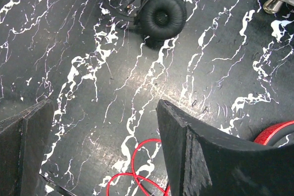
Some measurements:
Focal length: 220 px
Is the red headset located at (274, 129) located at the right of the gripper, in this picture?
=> Yes
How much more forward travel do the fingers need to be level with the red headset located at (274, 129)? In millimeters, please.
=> 57 millimeters
